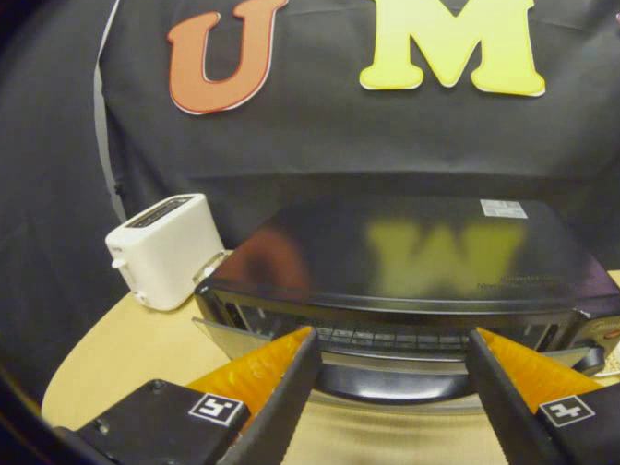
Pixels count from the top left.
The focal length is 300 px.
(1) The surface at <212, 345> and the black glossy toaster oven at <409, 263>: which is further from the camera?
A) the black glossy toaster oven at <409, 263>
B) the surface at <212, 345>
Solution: B) the surface at <212, 345>
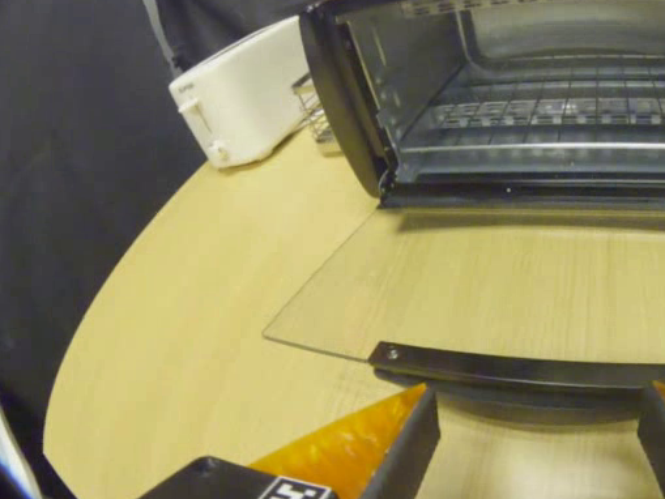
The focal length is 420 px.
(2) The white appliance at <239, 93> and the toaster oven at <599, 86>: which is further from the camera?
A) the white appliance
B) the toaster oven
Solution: A) the white appliance
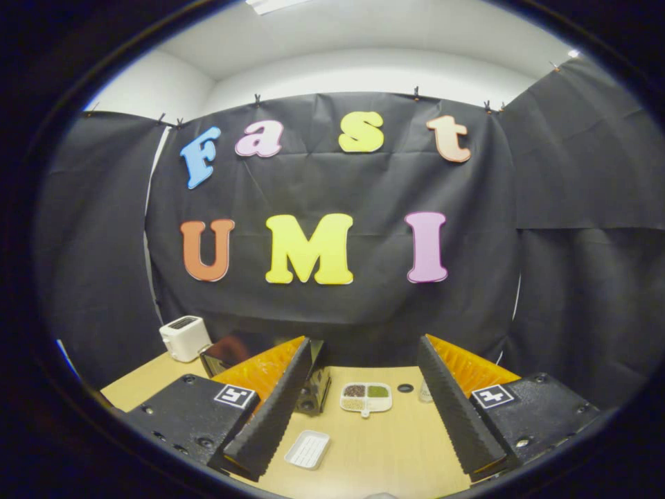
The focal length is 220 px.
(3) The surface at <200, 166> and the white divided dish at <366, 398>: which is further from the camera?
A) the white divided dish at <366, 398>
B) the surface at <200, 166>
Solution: B) the surface at <200, 166>
